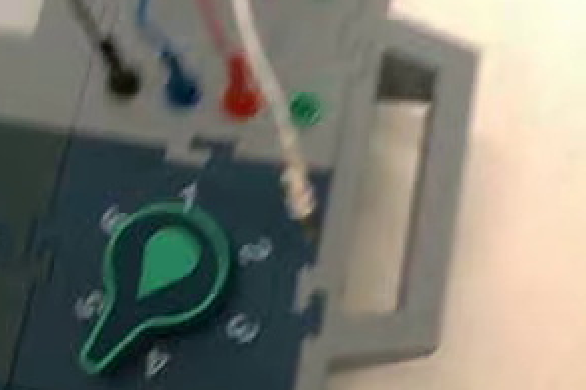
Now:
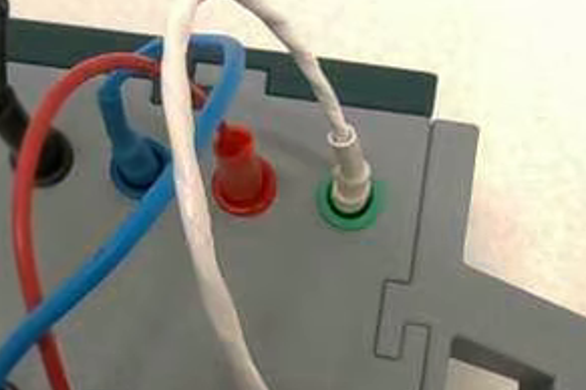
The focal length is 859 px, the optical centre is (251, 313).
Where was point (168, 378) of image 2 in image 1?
[220, 69]
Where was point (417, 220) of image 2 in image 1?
out of view
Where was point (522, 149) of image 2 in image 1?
[444, 16]
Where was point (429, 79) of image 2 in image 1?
out of view
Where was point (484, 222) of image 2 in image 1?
hidden
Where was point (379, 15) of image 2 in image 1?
out of view
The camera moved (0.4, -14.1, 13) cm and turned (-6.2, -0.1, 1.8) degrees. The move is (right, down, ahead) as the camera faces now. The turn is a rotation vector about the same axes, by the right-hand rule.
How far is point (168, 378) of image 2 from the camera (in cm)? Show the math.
Match in image 1: (220, 69)
Lens distortion: small
Without the rotation = (220, 69) rotated by (6.2, 0.1, -1.8) degrees = (211, -34)
Shift in y = -34 - 378 = -412 px
Pixels from centre = -34 - 313 = -347 px
Depth = (focal length · move down - pixels from centre · move ahead) / shift = (859 · (-14.1) - (-347) · 13) / (-412) = (-12111.9 - (-4511)) / (-412) = -7600.9 / (-412) = 18.4 cm
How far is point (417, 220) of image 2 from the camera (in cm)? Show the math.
Match in image 1: out of view, so can't triangulate
Depth ≈ 18.4 cm
